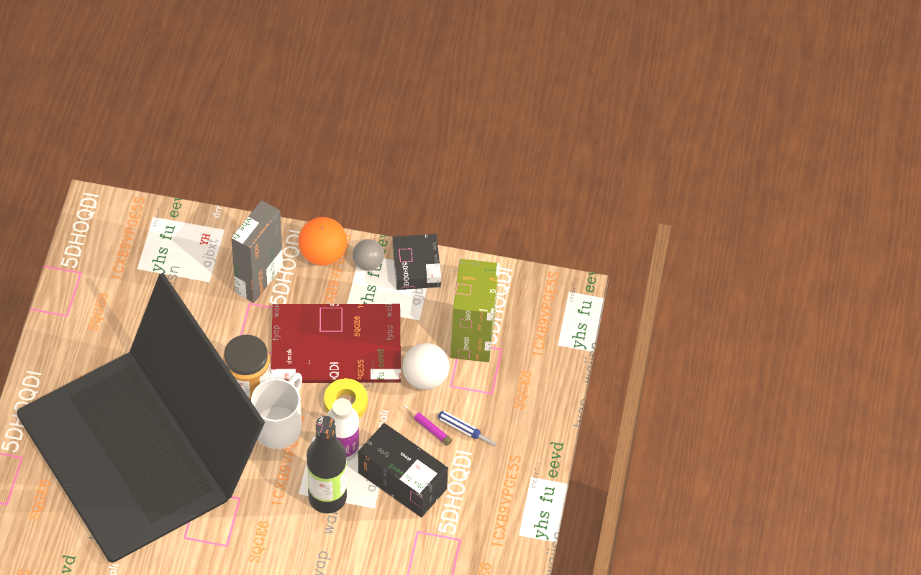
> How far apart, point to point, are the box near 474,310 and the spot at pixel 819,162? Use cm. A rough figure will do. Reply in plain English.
It's about 151 centimetres.
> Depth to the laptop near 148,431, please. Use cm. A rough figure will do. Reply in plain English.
About 430 centimetres from the camera.
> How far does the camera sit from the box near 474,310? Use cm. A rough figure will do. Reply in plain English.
427 centimetres from the camera.
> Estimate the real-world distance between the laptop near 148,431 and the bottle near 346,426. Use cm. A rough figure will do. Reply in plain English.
I get 33 centimetres.
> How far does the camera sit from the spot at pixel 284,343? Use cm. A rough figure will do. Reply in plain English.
440 centimetres or so.
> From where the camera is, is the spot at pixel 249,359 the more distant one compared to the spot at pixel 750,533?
No
